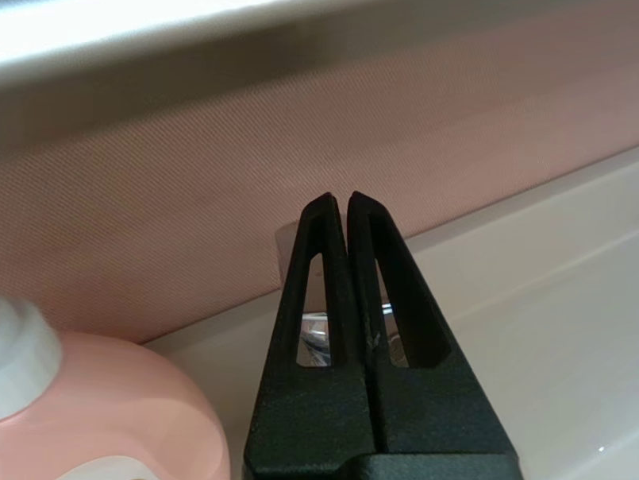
The point at x=536, y=431 is how far from the camera? Answer in a sentence.
Answer: The depth is 12.3 inches.
Give me the direct distance from the pink pump bottle at pixel x=65, y=418 to the point at x=602, y=216. Tell me briefly.
Answer: Best guess: 14.1 inches.
In this picture, how far from the camera is the point at x=602, y=216? Tell me briefly.
Answer: 14.7 inches.
i need the depth for the pink pump bottle at pixel x=65, y=418
Tell me briefly.
Answer: 6.7 inches.
